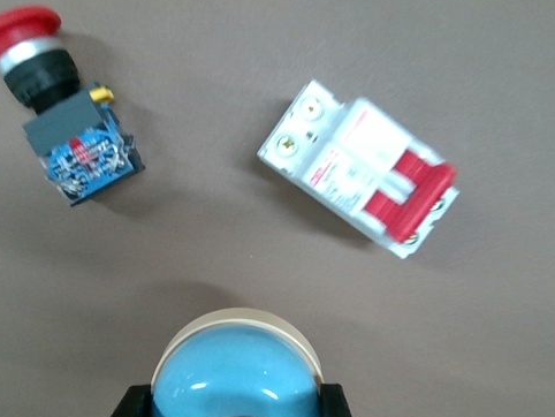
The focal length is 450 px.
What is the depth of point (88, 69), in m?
0.207
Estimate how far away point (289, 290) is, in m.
0.230
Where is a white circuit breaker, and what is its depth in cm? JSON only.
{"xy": [344, 153], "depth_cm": 15.6}
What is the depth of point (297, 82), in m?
0.213
